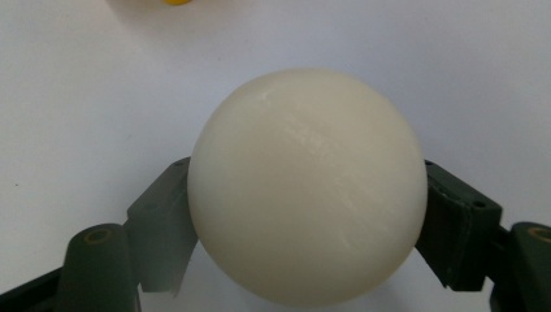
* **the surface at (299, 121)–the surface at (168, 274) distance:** 2 inches
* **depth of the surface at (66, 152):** 6 inches
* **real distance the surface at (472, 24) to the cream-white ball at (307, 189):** 6 inches
